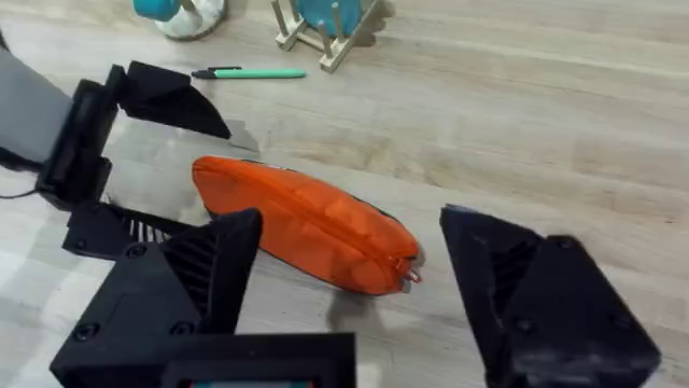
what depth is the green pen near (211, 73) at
49.4 cm

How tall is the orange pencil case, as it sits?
9.6 cm

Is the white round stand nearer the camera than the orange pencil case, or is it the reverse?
the orange pencil case

